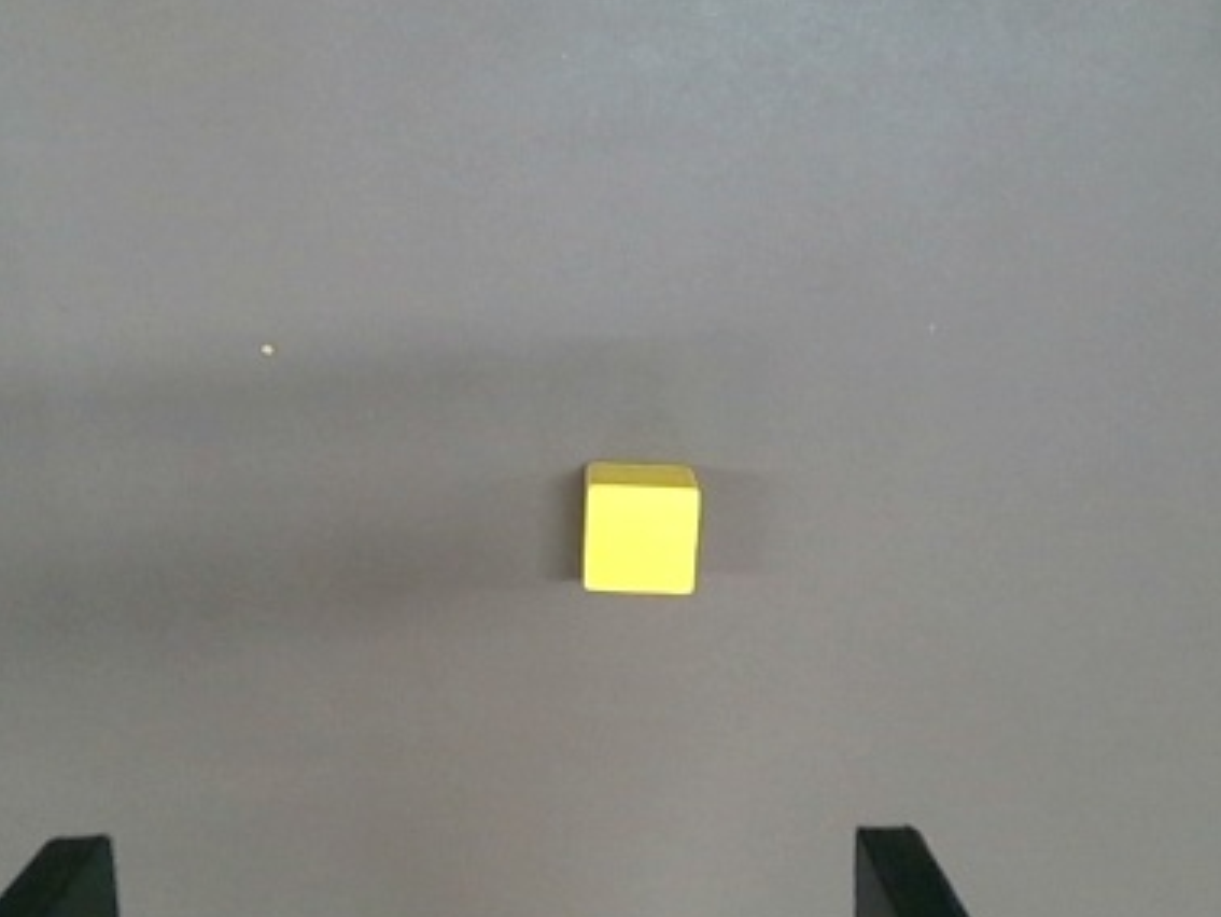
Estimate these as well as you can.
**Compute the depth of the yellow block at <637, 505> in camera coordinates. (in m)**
0.547 m.

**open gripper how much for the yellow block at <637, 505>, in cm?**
4.9 cm.

